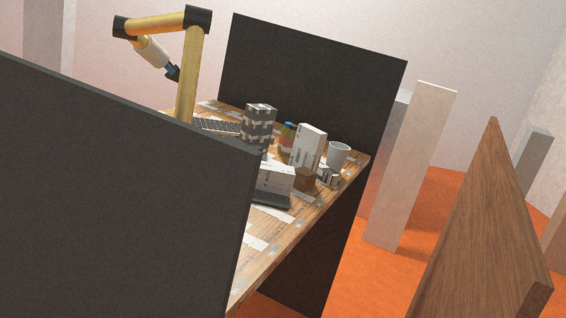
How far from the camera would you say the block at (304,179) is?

~1.22 m

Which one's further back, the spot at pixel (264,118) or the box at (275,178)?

the spot at pixel (264,118)

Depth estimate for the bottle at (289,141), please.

~1.45 m

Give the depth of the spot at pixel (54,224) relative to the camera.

~0.75 m

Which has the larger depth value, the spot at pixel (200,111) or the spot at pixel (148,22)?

the spot at pixel (200,111)

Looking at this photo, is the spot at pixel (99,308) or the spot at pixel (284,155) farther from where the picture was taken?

the spot at pixel (284,155)

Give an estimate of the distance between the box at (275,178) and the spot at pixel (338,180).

~0.27 m

